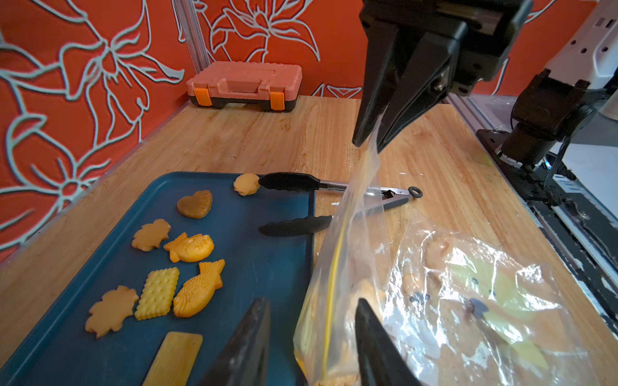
### Estimate the sideways and vertical offset of the dark blue rectangular plastic tray at (61, 355) from the gripper's line of sight. (Unit: centimeters) Use signs: + is right and down.
[-23.8, +13.8]

### How far forward must the end effector still travel before its fingertips come level with the dark blue rectangular plastic tray at (61, 355), in centimeters?
5.3

